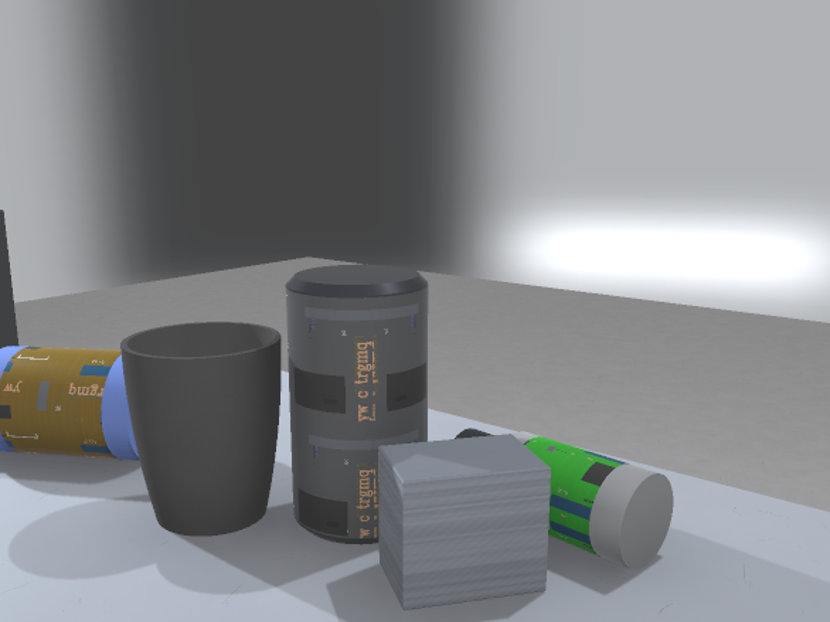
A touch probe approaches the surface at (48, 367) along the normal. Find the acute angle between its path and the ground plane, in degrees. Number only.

56

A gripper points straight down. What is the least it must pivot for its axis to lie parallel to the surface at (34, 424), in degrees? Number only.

7

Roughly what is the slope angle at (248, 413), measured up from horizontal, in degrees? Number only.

85

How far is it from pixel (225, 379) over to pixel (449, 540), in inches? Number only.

4.8

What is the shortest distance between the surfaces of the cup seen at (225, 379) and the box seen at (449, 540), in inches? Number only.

2.5

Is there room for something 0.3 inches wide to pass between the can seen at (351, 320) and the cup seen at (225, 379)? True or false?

False.

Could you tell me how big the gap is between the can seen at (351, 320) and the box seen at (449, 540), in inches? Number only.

0.6

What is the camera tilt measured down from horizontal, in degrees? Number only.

12

